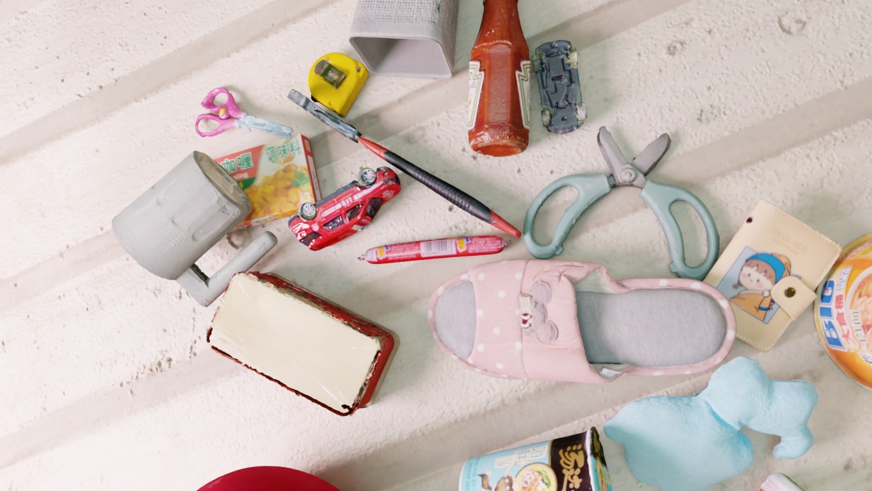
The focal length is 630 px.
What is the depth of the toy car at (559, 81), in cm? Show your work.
Edges: (552, 41), (567, 133)
Physical size across the line of sight ≈ 9.0 cm
Size in the image = √((567 − 552)² + (133 − 41)²) = 93 px
Distance from the camera = focal length × physical size / size in the image = 630 × 9.0 / 93 = 61.0 cm
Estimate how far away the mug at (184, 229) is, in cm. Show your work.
Edges: (141, 266), (236, 181)
Physical size across the line of sight ≈ 12.6 cm
Size in the image = √((236 − 141)² + (266 − 181)²) = 127 px
Distance from the camera = focal length × physical size / size in the image = 630 × 12.6 / 127 = 62.5 cm
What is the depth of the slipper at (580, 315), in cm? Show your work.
Edges: (426, 315), (736, 332)
Physical size across the line of sight ≈ 27.9 cm
Size in the image = √((736 − 426)² + (332 − 315)²) = 310 px
Distance from the camera = focal length × physical size / size in the image = 630 × 27.9 / 310 = 56.7 cm
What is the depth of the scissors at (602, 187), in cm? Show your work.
Edges: (522, 236), (719, 236)
Physical size across the line of sight ≈ 18.4 cm
Size in the image = 719 − 522 = 197 px
Distance from the camera = focal length × physical size / size in the image = 630 × 18.4 / 197 = 58.8 cm
